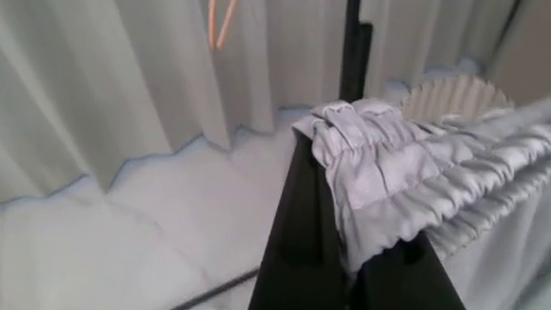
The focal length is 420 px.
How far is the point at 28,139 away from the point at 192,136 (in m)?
0.489

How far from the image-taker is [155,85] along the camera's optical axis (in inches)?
49.00

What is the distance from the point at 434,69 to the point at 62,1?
4.500 ft

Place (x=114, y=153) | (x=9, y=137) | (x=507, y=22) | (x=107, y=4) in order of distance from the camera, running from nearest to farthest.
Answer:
(x=107, y=4)
(x=9, y=137)
(x=114, y=153)
(x=507, y=22)

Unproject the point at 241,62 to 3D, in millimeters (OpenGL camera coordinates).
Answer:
(-103, 288, -1283)

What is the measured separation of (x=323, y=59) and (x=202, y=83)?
0.422 meters

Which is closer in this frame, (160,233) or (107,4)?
(107,4)

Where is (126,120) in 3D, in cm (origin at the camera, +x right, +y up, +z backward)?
(-46.6, 11.0, -130.9)

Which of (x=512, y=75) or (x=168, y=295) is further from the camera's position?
(x=512, y=75)

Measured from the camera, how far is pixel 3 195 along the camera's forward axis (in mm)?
1323

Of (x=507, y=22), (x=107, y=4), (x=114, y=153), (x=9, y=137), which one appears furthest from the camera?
(x=507, y=22)

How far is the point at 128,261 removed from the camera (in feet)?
3.936

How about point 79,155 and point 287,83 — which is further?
point 287,83

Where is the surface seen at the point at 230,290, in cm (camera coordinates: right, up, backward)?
(-12.0, -36.5, -112.2)

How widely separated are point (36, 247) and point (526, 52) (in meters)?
1.709

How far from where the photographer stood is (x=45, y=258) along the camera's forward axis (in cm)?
121.5

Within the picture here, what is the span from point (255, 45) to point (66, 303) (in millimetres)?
886

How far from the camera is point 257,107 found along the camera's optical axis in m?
1.414

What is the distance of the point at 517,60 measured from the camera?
141.8cm

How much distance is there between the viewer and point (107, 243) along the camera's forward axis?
4.069 ft

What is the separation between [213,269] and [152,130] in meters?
0.496

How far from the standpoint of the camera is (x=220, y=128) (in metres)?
1.379

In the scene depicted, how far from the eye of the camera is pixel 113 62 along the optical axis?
1161mm
